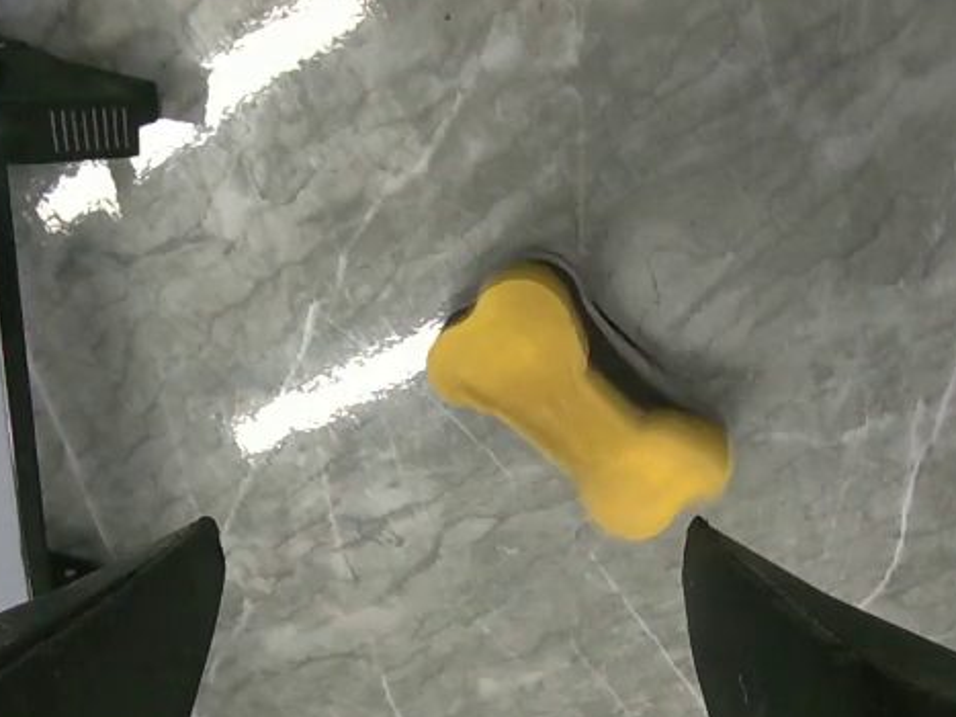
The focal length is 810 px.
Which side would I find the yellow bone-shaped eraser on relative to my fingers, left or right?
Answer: Right.
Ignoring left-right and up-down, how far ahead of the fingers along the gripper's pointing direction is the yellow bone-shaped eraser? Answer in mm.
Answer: 41 mm.
